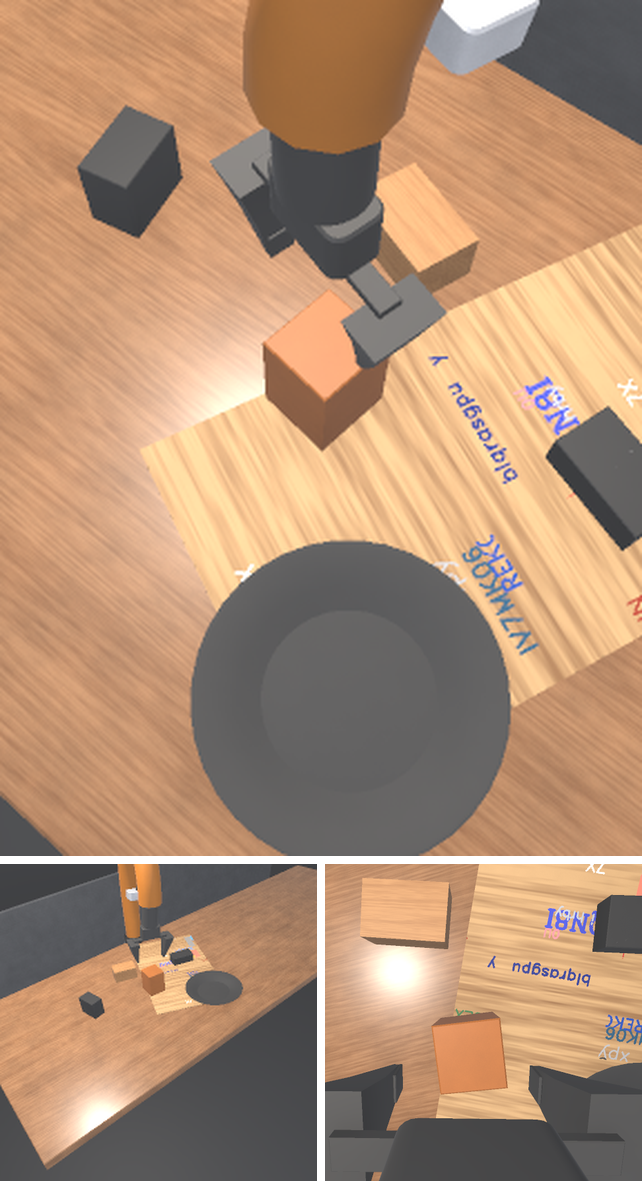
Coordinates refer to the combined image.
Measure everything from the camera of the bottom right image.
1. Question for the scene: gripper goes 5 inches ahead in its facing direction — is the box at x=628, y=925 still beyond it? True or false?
false
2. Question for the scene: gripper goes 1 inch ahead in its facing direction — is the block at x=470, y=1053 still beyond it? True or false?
true
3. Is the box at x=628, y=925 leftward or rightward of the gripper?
right
